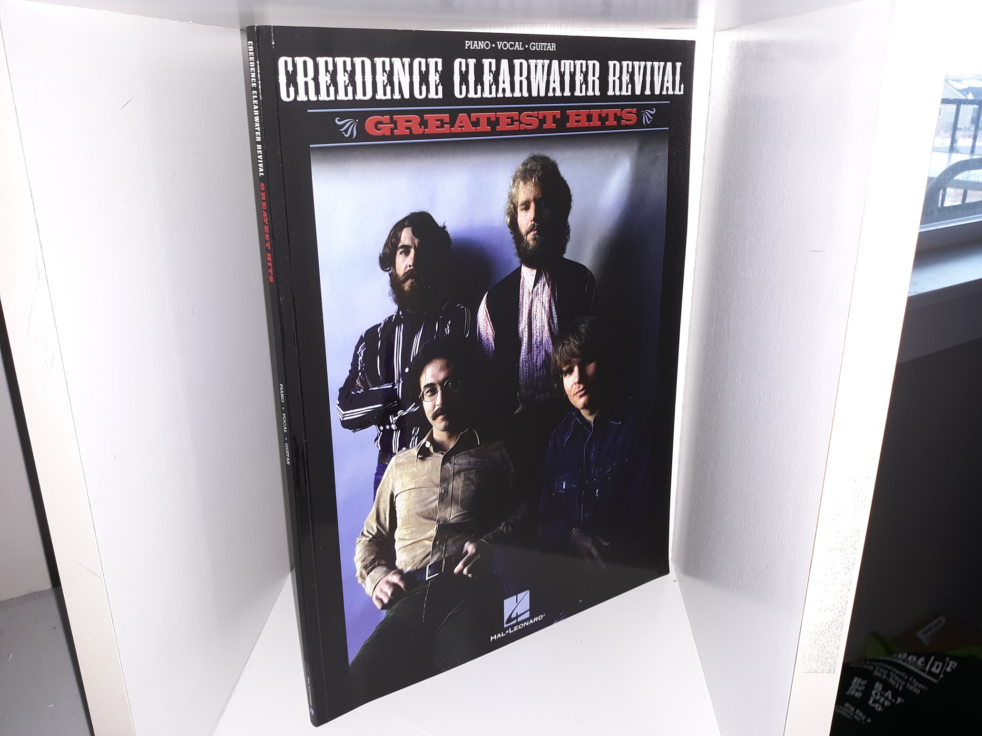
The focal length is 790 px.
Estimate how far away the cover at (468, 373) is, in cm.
39.0
